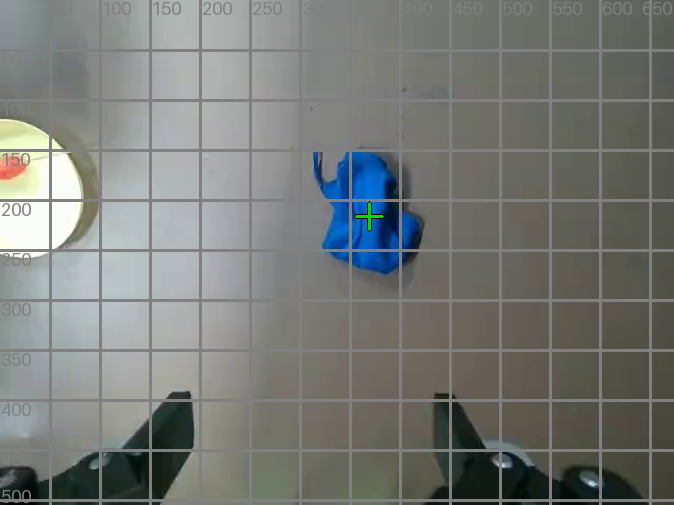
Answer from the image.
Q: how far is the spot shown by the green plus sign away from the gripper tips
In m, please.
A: ~0.373 m.
